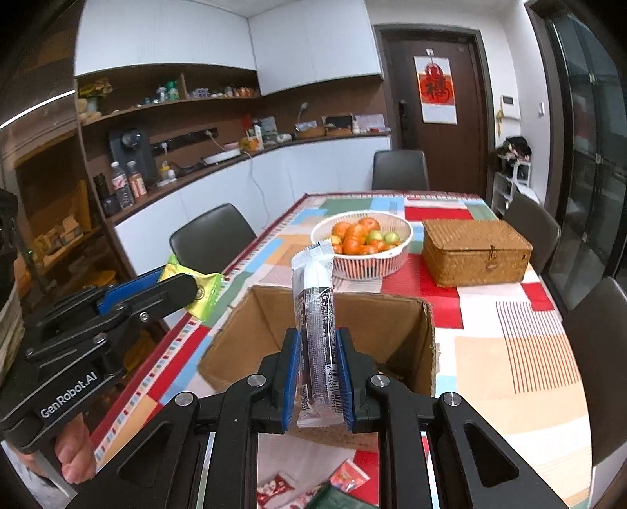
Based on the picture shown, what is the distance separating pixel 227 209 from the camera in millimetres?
981

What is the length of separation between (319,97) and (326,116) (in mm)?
205

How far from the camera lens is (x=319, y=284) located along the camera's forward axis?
0.132m

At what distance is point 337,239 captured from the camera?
62.8 cm

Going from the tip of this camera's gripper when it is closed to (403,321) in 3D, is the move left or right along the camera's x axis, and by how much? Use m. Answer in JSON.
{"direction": "right", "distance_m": 0.103}

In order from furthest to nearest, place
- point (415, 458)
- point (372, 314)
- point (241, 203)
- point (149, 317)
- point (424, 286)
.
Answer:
point (241, 203) > point (424, 286) > point (372, 314) > point (149, 317) > point (415, 458)

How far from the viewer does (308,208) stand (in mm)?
1013

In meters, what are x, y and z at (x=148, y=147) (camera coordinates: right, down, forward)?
(-1.004, -0.732, 1.041)

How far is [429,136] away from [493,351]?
217.8 centimetres

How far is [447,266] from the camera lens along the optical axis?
44.2 cm

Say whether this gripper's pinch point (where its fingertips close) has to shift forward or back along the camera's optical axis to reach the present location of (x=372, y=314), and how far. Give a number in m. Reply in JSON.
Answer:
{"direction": "forward", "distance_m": 0.154}

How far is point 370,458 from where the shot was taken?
232mm

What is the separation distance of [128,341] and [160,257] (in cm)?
107.6

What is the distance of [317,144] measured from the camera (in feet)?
5.861

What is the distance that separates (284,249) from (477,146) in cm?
218.0

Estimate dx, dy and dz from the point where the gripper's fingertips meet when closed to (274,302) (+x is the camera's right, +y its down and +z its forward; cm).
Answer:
(-5.9, 0.8, 19.5)

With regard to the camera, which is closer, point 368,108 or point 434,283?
point 434,283

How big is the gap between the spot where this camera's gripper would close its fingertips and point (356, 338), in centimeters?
20.4

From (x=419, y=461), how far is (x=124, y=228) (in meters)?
1.095

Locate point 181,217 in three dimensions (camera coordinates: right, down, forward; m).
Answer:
(-0.666, -0.256, 1.033)

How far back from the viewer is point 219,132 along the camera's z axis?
1660 mm

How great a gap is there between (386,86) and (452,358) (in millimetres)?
2108

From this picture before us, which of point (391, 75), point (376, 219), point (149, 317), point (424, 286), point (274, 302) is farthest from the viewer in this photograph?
point (391, 75)

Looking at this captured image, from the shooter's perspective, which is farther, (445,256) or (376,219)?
(376,219)

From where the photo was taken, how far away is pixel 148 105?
845 mm

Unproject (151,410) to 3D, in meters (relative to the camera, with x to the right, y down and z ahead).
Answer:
(-0.303, 0.258, 0.309)

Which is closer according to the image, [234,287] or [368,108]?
[234,287]
